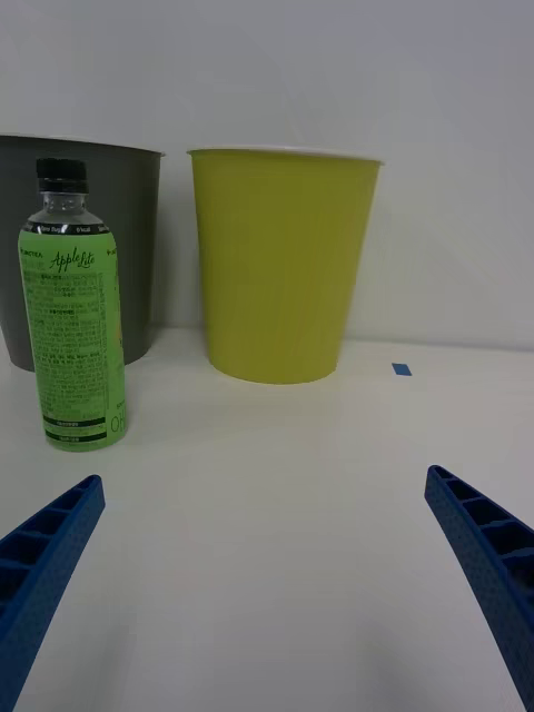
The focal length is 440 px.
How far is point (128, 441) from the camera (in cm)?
35.2
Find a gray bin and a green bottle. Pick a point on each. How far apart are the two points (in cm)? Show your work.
Gray bin: at (122, 189), depth ≈ 41.7 cm
Green bottle: at (69, 270), depth ≈ 28.1 cm
Offset across the image ≈ 10.5 cm
Depth offset = 41.7 − 28.1 = 13.6 cm
Distance = √(offset across the image² + depth offset²) = √(10.5² + 13.6²) = 17.2 cm
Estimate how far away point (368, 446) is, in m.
0.366
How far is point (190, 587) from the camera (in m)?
0.227
